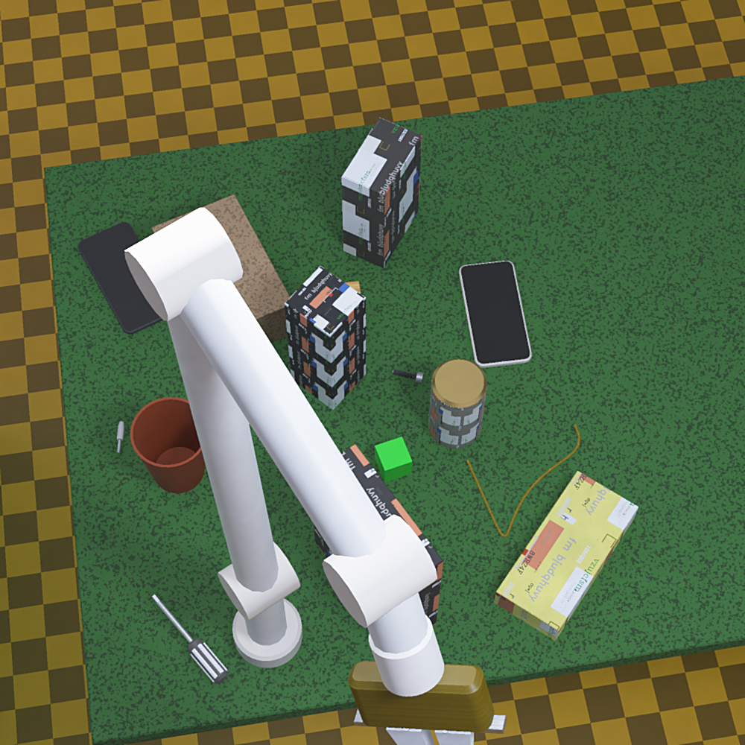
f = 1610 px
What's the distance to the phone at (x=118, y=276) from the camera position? Somewhere near 2.10 meters.
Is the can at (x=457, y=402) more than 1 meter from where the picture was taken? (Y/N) Y
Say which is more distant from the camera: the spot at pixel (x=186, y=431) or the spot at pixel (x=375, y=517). It would be the spot at pixel (x=186, y=431).
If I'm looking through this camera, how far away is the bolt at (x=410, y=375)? 2.03 meters, roughly.
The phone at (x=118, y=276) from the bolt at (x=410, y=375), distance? Roughly 0.41 meters.
